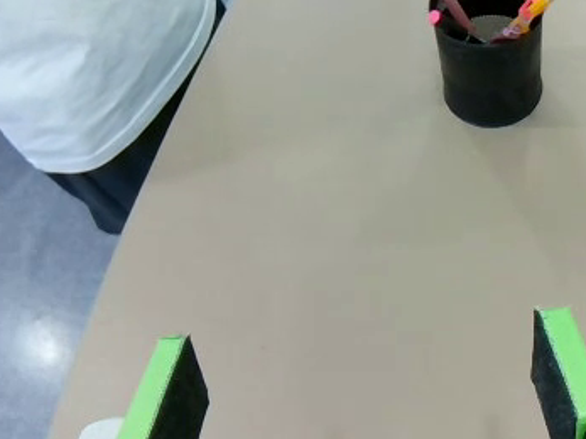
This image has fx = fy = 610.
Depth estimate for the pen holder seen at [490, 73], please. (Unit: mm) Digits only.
403

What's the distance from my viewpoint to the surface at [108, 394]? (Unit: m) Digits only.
0.470

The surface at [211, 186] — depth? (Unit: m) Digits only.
0.524

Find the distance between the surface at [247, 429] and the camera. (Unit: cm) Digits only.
42.4

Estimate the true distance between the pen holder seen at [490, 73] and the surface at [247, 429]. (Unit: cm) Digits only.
30.6

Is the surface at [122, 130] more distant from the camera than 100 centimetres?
Nope.

